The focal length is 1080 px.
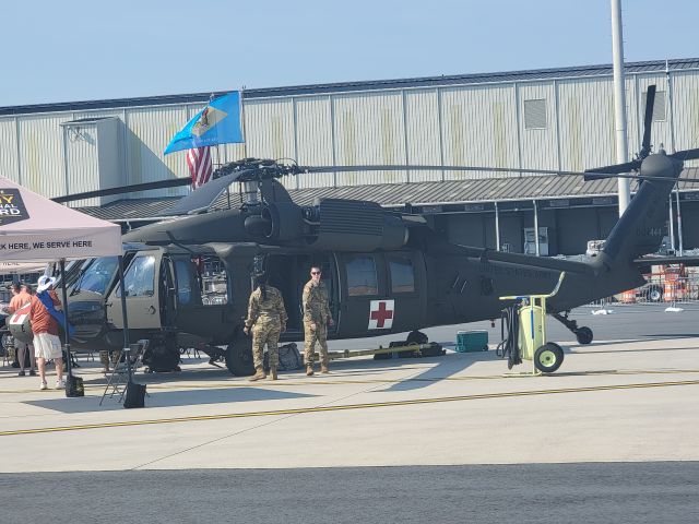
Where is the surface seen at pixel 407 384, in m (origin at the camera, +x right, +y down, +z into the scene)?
(0.91, 1.91, 16.75)

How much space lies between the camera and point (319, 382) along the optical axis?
17750 millimetres

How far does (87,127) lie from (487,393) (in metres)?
49.2

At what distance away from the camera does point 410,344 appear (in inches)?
886

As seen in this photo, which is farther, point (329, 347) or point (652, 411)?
point (329, 347)

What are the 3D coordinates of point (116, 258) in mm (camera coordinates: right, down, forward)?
(-4143, -68, 19172)

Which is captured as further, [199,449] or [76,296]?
[76,296]

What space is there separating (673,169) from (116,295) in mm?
11422

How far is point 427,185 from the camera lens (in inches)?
2263

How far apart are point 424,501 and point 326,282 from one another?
12704 mm

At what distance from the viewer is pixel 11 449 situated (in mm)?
11617

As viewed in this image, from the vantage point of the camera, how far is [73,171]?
61.2m

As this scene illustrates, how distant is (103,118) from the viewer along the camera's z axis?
200 ft

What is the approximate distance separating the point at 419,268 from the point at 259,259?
3.66 m

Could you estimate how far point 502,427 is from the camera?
1173cm

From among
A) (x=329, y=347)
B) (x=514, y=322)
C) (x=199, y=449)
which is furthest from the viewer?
(x=329, y=347)

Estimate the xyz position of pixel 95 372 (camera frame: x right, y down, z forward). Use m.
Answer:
(-5.32, 2.32, 22.62)

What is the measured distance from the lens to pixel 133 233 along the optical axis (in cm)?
1992

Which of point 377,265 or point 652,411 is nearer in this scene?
point 652,411

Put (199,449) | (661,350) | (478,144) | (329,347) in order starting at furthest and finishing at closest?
(478,144)
(329,347)
(661,350)
(199,449)

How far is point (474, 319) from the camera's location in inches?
882

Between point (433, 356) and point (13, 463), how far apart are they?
495 inches

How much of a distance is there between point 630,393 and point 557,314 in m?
8.64
